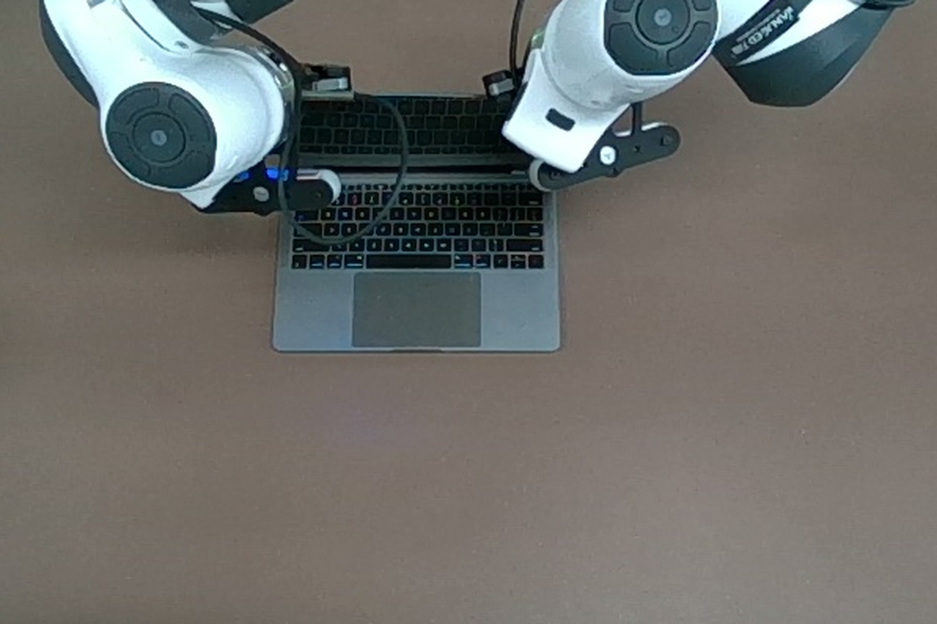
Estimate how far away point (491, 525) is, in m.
1.032
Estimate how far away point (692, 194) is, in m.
1.151
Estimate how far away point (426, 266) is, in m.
1.110
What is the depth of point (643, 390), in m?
1.080
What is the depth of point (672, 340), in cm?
109.7
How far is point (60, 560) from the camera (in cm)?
102.0
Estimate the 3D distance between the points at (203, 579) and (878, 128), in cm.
88.8
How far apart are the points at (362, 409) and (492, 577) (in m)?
0.217
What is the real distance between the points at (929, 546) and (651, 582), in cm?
28.3
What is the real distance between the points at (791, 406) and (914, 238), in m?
0.247
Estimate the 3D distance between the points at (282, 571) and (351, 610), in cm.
8.0
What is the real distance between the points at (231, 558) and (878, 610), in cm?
63.9
